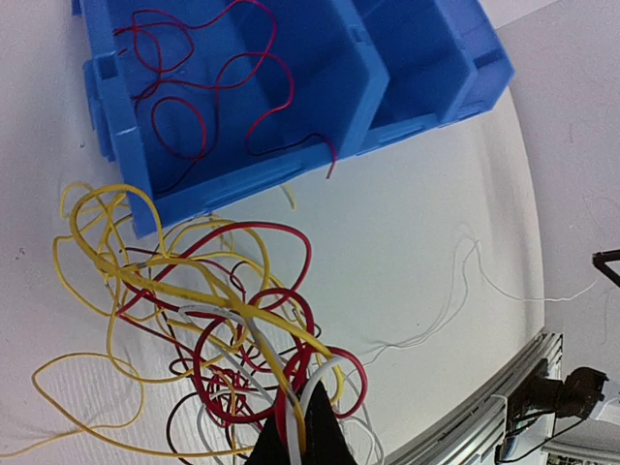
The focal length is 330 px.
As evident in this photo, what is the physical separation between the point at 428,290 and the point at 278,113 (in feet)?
0.817

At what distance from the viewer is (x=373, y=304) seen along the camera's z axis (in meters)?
0.306

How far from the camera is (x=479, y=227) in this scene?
428 millimetres

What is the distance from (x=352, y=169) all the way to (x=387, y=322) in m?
0.155

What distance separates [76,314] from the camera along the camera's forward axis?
17.8 cm

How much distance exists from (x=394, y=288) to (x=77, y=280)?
283 mm

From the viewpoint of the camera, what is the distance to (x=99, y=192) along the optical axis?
0.182m

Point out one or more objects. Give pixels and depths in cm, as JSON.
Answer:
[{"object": "blue bin", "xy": [242, 184], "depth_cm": 19.3}]

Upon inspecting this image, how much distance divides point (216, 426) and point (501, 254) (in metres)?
0.470

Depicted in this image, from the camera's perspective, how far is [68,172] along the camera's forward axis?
18.4 centimetres

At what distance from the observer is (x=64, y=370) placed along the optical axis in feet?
0.546

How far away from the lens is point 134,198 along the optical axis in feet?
0.460

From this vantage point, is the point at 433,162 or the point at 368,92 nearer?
the point at 368,92

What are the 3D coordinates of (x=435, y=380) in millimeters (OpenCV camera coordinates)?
(163, 185, 348)

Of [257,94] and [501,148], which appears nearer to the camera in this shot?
[257,94]

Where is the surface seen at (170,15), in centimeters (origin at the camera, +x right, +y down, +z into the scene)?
(-11.1, -18.2, 22.8)

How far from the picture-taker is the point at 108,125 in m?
0.107

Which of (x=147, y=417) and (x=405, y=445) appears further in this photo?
(x=405, y=445)
